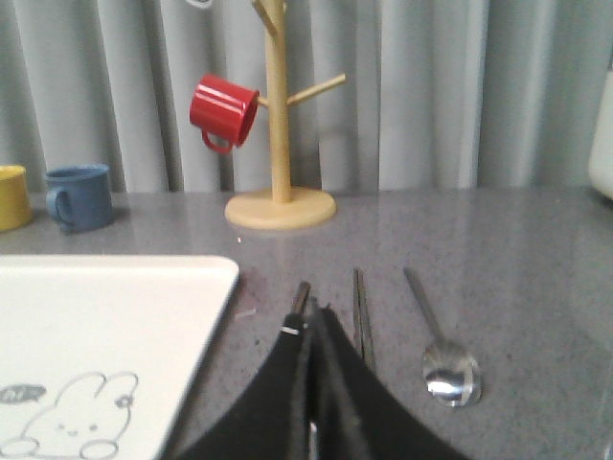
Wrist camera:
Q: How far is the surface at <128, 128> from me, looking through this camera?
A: 0.712 m
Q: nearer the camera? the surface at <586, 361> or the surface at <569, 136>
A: the surface at <586, 361>
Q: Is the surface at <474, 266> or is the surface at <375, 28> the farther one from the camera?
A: the surface at <375, 28>
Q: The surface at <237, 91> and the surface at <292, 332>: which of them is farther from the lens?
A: the surface at <237, 91>
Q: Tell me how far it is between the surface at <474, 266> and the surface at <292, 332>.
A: 0.400 m
